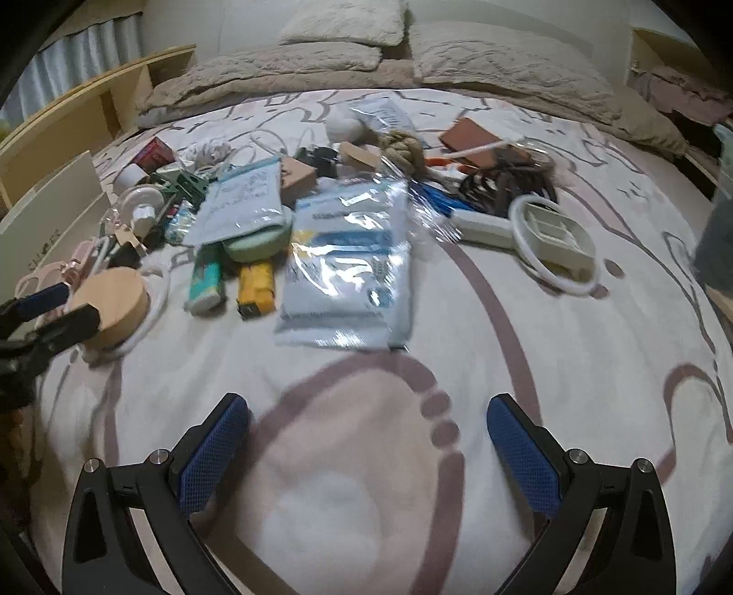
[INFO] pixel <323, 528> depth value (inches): 3.2
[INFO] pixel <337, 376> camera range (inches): 4.7
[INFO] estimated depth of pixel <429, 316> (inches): 5.4
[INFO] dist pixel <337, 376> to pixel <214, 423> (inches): 2.2
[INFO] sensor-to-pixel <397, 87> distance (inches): 21.4
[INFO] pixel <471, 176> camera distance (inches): 7.8
